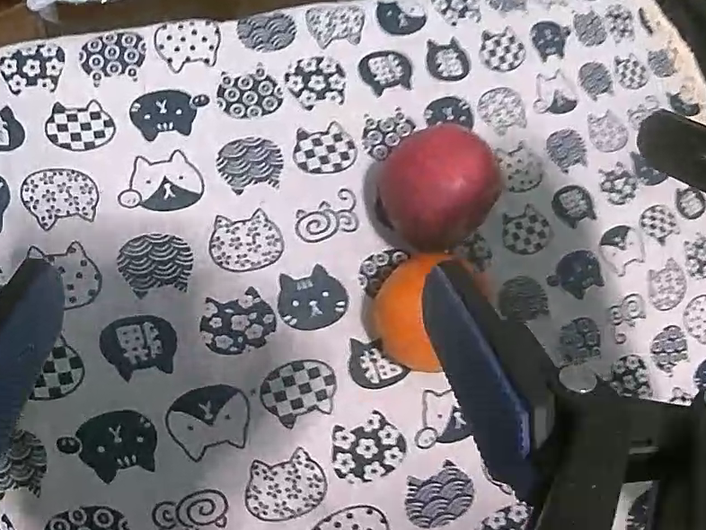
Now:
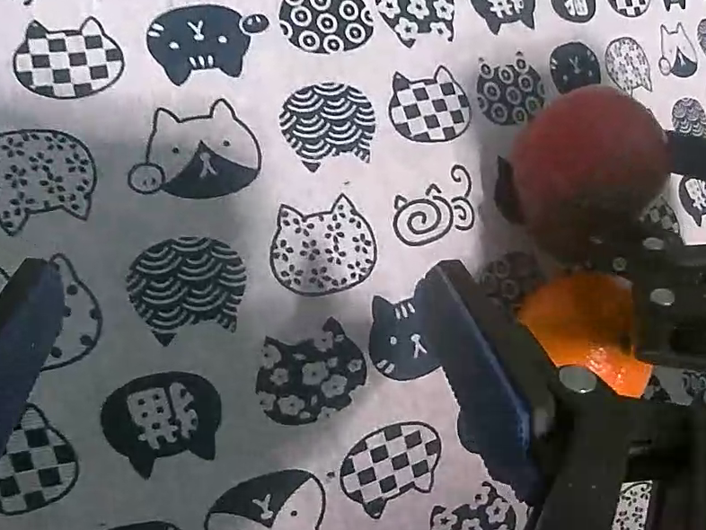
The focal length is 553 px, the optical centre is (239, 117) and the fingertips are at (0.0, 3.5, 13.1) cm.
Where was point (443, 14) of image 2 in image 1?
[336, 86]
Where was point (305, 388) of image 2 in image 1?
[234, 331]
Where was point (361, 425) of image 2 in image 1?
[274, 359]
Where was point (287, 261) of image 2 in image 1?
[221, 250]
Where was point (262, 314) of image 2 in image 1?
[204, 283]
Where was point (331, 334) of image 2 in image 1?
[251, 297]
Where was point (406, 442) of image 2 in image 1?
[308, 374]
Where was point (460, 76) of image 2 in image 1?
[348, 128]
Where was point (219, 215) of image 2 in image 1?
[176, 221]
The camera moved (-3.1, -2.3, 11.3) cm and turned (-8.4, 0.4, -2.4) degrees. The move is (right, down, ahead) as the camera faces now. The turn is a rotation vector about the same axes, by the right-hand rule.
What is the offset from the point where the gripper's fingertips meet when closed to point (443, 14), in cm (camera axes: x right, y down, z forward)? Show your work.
Same point in image 1: (336, 86)
Lens distortion: too large to triangulate
Depth by eye ~ 24.1 cm
Right of the camera ~ 9.4 cm
Down from the camera ~ -4.8 cm
Offset = (right, down, depth) - fingertips = (9.4, -4.8, 24.1) - (0.0, 3.5, 13.1) = (9.4, -8.3, 11.0) cm
Between the fingers? no
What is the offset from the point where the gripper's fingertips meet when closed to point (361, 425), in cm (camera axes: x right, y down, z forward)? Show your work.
Same point in image 1: (274, 359)
Lens distortion: too large to triangulate
Depth by eye ~ 17.0 cm
Right of the camera ~ 4.3 cm
Down from the camera ~ 10.9 cm
Offset = (right, down, depth) - fingertips = (4.3, 10.9, 17.0) - (0.0, 3.5, 13.1) = (4.3, 7.4, 3.9) cm
Between the fingers? no
